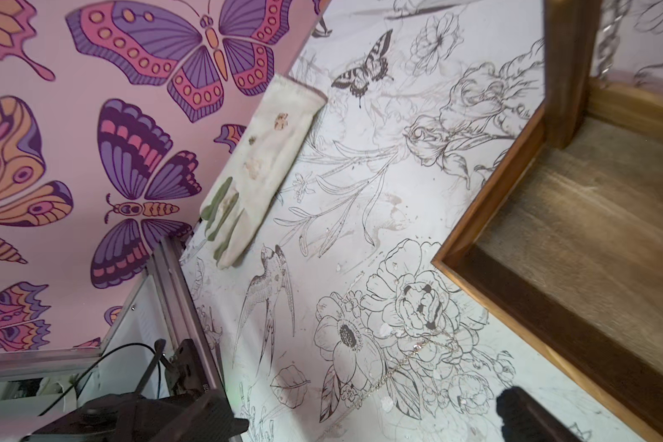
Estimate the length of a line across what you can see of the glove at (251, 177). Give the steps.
Real size ≈ 24.3 cm
Edges: (213, 246), (303, 85)
Size in pixels = √((303 - 213)² + (246 - 85)²) = 184 px
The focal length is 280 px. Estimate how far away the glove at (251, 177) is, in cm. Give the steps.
Distance from the camera = focal length × real size / size in pixels = 280 × 24.3 / 184 = 37.0 cm
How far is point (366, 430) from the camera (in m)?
0.253
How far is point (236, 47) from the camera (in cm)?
43.3
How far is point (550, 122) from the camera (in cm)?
18.8
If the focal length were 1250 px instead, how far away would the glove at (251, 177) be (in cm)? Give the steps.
Distance from the camera = focal length × real size / size in pixels = 1250 × 24.3 / 184 = 165.1 cm
